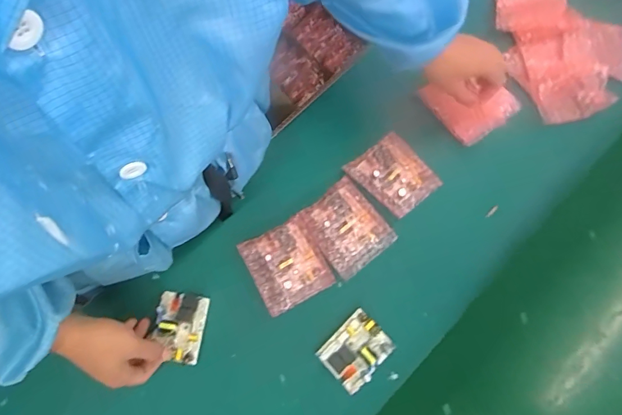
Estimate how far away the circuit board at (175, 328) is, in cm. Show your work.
Edge pixels: (188, 292), (173, 361)
Actual size ≈ 9.2 cm
Size in the image = sqrt((188 - 173)^2 + (361 - 292)^2) = 71 px
Focal length ≈ 420 px
Distance = focal length * actual size / size in the image = 420 * 9.2 / 71 = 54.4 cm
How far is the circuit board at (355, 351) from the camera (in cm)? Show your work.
Edge pixels: (380, 326), (333, 376)
Actual size ≈ 8.6 cm
Size in the image = sqrt((380 - 333)^2 + (376 - 326)^2) = 69 px
Distance = focal length * actual size / size in the image = 420 * 8.6 / 69 = 52.3 cm
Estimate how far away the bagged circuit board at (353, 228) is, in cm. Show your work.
Edge pixels: (321, 197), (371, 261)
Actual size ≈ 11.0 cm
Size in the image = sqrt((371 - 321)^2 + (261 - 197)^2) = 81 px
Distance = focal length * actual size / size in the image = 420 * 11.0 / 81 = 57.0 cm
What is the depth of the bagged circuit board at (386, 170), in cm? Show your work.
Edge pixels: (367, 149), (419, 204)
Actual size ≈ 10.5 cm
Size in the image = sqrt((419 - 367)^2 + (204 - 149)^2) = 76 px
Distance = focal length * actual size / size in the image = 420 * 10.5 / 76 = 58.0 cm
